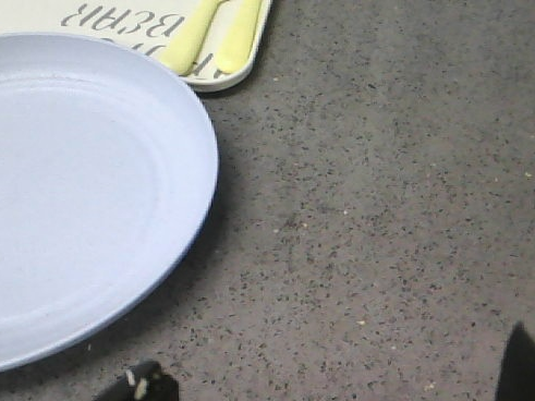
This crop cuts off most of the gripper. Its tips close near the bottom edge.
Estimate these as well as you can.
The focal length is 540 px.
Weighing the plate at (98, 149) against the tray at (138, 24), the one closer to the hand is the plate.
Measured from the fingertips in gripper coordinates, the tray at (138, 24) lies 139 mm to the left, 86 mm up and 326 mm forward.
